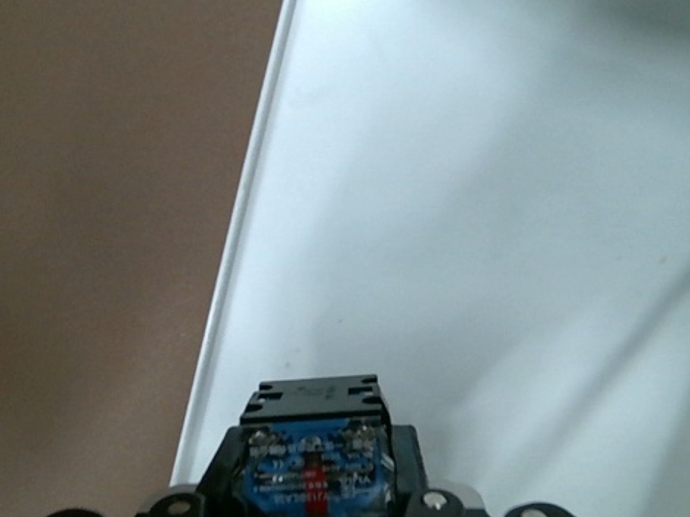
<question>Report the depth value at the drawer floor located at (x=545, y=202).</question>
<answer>It's 18.2 centimeters away.</answer>
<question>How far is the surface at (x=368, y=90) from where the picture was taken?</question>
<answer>The surface at (x=368, y=90) sits about 17.8 centimeters away.</answer>
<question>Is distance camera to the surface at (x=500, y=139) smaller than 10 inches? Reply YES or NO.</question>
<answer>YES</answer>
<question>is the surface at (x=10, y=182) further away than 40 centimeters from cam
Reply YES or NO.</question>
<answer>NO</answer>
